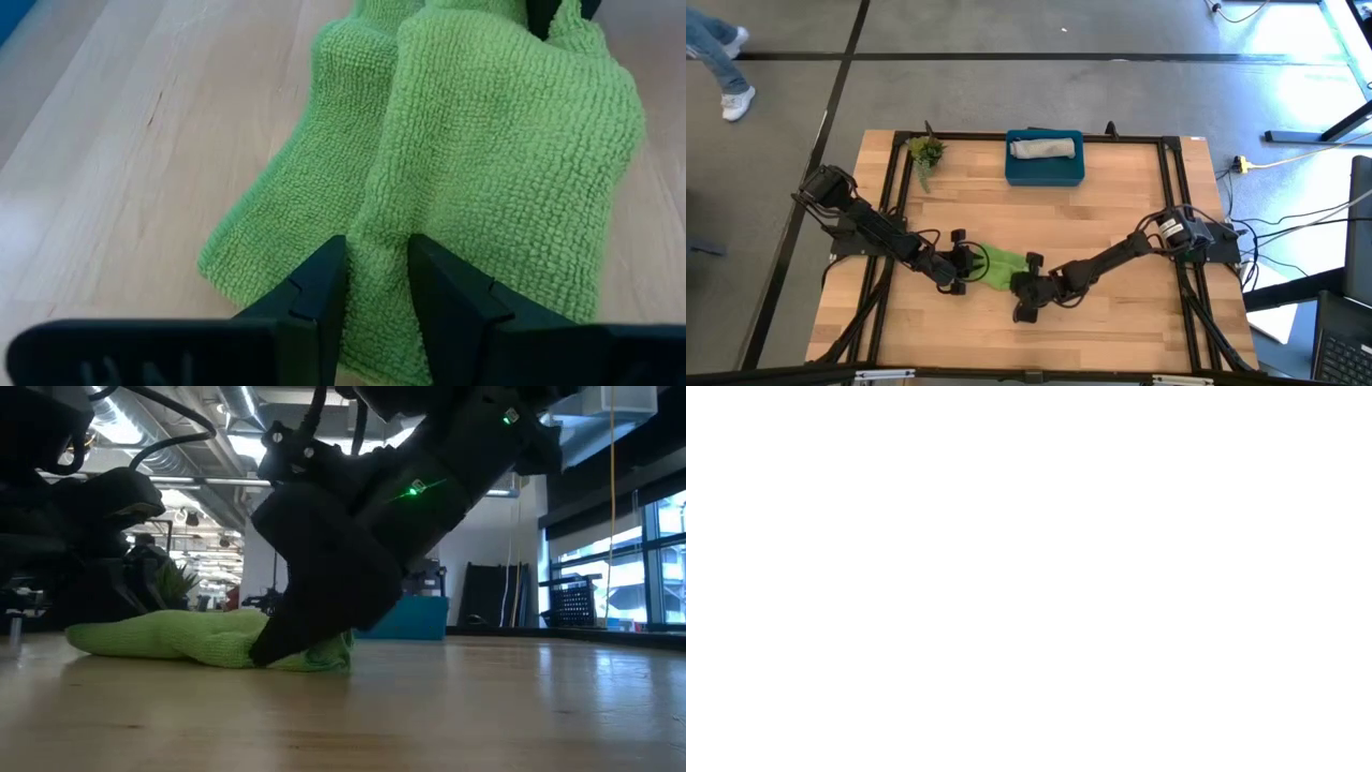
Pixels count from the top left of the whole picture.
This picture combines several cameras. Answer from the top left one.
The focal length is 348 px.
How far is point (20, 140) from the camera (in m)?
0.16
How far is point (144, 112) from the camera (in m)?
0.15
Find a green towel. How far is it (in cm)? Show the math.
Location: (378, 249)
Edges: (307, 103), (600, 261)
Size in pixels = √((600 − 307)² + (261 − 103)²) = 333 px
True size ≈ 11.1 cm
Distance from the camera = focal length × true size / size in pixels = 348 × 11.1 / 333 = 11.6 cm
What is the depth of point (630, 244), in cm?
9.5
